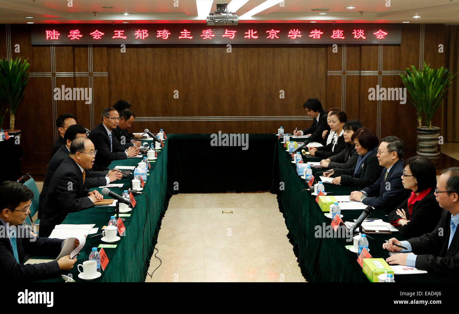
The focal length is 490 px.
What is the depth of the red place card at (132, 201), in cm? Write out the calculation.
Endpoints: (129, 192), (134, 207)
Actual span ≈ 11.5 cm
Apparent span = √((134 − 129)² + (207 − 192)²) = 16 px
Depth = focal length × actual span ÷ apparent span = 490 × 11.5 ÷ 16 = 352.2 cm
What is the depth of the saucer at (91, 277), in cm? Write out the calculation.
Endpoints: (78, 277), (101, 275)
Actual span ≈ 11.8 cm
Apparent span = √((101 − 78)² + (277 − 275)²) = 23 px
Depth = focal length × actual span ÷ apparent span = 490 × 11.8 ÷ 23 = 251.4 cm
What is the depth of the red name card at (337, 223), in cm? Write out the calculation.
Endpoints: (340, 217), (331, 227)
Actual span ≈ 8.3 cm
Apparent span = √((340 − 331)² + (227 − 217)²) = 13 px
Depth = focal length × actual span ÷ apparent span = 490 × 8.3 ÷ 13 = 312.8 cm
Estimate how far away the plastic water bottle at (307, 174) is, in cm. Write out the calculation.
Endpoints: (309, 166), (307, 181)
Actual span ≈ 14.2 cm
Apparent span = √((309 − 307)² + (181 − 166)²) = 15 px
Depth = focal length × actual span ÷ apparent span = 490 × 14.2 ÷ 15 = 463.9 cm
